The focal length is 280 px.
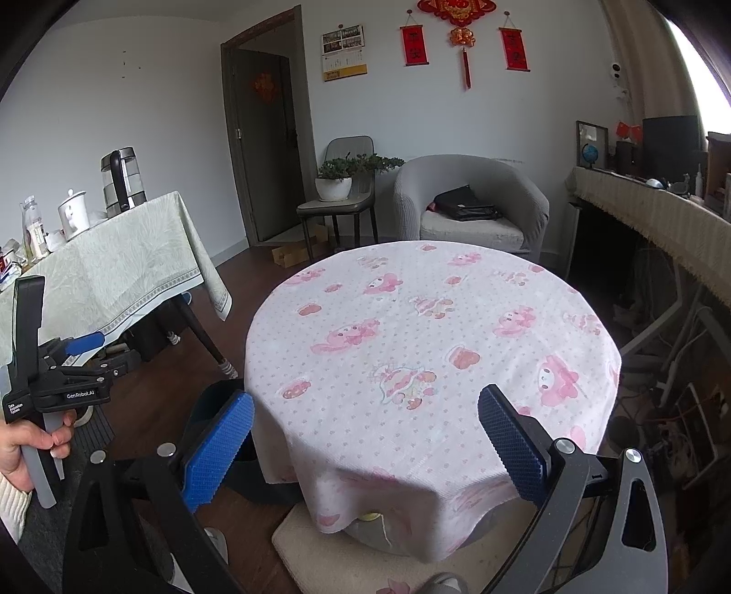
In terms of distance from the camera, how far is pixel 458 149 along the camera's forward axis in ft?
4.73

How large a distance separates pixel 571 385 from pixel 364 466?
0.21 meters

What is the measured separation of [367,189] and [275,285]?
0.83 m

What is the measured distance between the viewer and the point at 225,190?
2081 millimetres

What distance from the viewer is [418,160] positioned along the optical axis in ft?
4.60

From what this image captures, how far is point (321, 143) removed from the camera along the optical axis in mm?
1725

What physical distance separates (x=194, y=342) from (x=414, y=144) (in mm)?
1695

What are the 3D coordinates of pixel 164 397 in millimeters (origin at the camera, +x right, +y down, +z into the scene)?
(-833, 371, 906)

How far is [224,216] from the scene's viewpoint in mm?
2137

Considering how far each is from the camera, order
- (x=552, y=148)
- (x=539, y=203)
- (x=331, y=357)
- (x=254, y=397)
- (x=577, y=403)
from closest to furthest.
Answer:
1. (x=577, y=403)
2. (x=254, y=397)
3. (x=331, y=357)
4. (x=539, y=203)
5. (x=552, y=148)

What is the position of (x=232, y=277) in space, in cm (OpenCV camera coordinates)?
(-95.7, -22.1, 187.5)

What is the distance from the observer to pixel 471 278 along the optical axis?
413 mm

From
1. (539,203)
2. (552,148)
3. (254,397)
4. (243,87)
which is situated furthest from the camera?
(243,87)

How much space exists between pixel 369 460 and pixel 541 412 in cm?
15.1

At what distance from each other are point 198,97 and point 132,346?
1964mm

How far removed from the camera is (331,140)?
1683 millimetres

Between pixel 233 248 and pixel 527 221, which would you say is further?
pixel 233 248

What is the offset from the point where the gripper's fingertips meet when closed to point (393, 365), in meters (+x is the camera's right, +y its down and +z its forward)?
(0.027, 0.020, 0.143)

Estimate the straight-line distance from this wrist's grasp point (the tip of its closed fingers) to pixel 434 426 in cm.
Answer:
11.1

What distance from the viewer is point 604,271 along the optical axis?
1164 millimetres

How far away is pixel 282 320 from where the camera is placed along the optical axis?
362mm

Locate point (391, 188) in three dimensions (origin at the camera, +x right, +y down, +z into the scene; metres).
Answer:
(0.178, -0.780, 1.721)

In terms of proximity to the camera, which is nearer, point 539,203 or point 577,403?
point 577,403

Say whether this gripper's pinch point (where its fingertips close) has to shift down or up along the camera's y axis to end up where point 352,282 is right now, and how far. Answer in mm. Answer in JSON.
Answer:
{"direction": "up", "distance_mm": 77}

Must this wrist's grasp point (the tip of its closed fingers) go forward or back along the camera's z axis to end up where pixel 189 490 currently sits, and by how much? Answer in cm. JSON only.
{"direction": "back", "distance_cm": 7.4}

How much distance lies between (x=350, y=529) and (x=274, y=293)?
47.0cm

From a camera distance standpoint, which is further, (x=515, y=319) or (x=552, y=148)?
(x=552, y=148)
